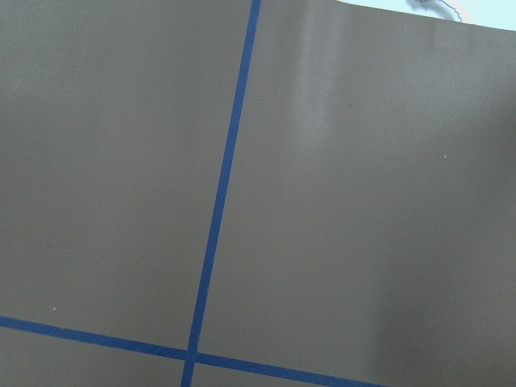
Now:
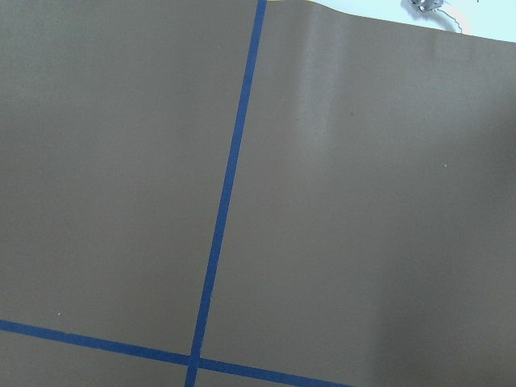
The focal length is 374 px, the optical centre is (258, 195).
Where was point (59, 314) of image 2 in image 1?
[54, 309]
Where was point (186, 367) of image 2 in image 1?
[183, 361]
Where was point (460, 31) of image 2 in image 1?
[460, 20]
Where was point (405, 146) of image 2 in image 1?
[405, 137]
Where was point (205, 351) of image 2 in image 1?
[203, 346]
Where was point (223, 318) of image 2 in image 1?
[220, 312]
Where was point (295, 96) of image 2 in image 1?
[292, 87]
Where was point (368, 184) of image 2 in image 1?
[367, 175]
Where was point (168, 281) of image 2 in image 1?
[165, 275]
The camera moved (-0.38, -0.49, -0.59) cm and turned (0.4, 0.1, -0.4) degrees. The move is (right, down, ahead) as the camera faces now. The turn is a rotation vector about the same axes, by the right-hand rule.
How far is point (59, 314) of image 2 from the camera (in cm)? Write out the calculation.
Match in image 1: (54, 309)
Lens distortion: small
With the camera's turn undone = (54, 309) rotated by (-0.4, -0.1, 0.4) degrees = (52, 311)
Disparity in x = 52 - 59 = -7 px, too small to triangulate
Depth ≈ 38.2 cm
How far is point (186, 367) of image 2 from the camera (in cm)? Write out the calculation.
Match in image 1: (183, 361)
Lens distortion: small
With the camera's turn undone = (183, 361) rotated by (-0.4, -0.1, 0.4) degrees = (181, 364)
Disparity in x = 181 - 186 = -5 px, too small to triangulate
Depth ≈ 37.7 cm
